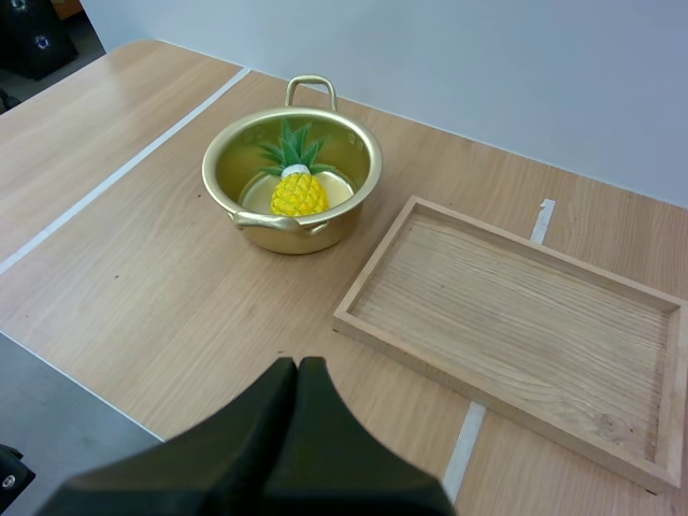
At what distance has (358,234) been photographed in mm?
423

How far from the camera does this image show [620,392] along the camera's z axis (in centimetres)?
32.0

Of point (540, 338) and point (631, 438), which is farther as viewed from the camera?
point (540, 338)

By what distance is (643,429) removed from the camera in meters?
0.303

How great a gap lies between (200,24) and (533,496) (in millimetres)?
680

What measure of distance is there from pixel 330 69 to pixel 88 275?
37.6 centimetres

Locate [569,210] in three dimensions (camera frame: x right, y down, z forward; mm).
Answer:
(238, -56, 444)

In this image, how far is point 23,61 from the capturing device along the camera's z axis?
1800mm

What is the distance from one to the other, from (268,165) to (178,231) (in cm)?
11.8

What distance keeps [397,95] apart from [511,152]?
0.156 metres

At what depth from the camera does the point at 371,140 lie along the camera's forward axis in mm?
396

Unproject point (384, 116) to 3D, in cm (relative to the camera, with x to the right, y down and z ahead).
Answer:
(4.9, -18.9, 54.0)

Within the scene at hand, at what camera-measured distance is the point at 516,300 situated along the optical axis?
1.209 feet

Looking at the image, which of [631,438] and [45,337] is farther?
[45,337]

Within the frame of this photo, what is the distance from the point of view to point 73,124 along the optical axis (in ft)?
1.728

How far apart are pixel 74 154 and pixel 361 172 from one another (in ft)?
1.156

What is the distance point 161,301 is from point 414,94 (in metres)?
0.371

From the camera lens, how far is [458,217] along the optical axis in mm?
405

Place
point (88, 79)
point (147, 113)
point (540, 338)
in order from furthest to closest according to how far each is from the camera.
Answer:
point (88, 79)
point (147, 113)
point (540, 338)

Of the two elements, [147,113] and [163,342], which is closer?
[163,342]

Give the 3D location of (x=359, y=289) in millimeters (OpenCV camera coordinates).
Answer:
(11, 24, 357)

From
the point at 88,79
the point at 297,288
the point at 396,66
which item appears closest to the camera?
the point at 297,288

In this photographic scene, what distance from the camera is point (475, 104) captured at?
479 millimetres
